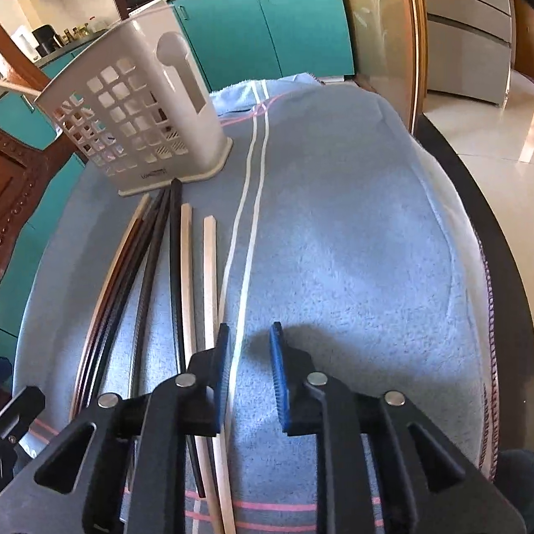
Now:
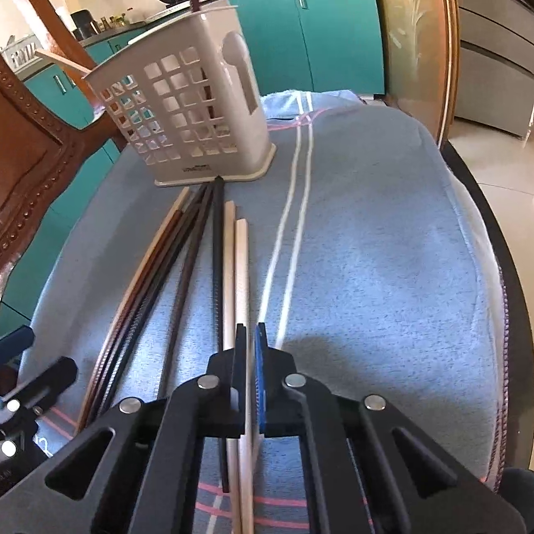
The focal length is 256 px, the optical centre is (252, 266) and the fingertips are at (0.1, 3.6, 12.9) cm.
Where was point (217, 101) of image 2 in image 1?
[160, 105]
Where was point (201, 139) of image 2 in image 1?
[151, 144]
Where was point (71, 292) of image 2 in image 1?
[51, 311]
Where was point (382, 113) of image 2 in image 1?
[339, 93]
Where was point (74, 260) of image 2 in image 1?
[49, 279]
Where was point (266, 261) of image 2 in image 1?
[222, 261]
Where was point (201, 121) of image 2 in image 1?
[148, 126]
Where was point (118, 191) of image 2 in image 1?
[85, 205]
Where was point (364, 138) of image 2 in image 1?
[321, 121]
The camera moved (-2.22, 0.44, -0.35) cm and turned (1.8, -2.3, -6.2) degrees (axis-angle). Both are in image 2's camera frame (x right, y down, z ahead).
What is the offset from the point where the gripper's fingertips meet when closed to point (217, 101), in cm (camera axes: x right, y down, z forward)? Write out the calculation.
Match in image 1: (160, 105)
Lens distortion: too large to triangulate
Depth by eye ≈ 16.1 cm
Right of the camera ≈ -2.6 cm
Down from the camera ≈ -12.4 cm
From the fingertips = (right, down, depth) - fingertips = (-2.6, -12.4, 16.1) - (0.1, 3.6, 12.9) = (-2.7, -16.0, 3.2) cm
Between the fingers? no
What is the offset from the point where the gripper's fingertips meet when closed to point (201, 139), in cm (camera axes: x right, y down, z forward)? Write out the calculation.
Match in image 1: (151, 144)
Lens distortion: too large to triangulate
Depth by eye ≈ 19.9 cm
Right of the camera ≈ -4.4 cm
Down from the camera ≈ -11.1 cm
From the fingertips = (right, down, depth) - fingertips = (-4.4, -11.1, 19.9) - (0.1, 3.6, 12.9) = (-4.5, -14.7, 7.0) cm
Between the fingers? no
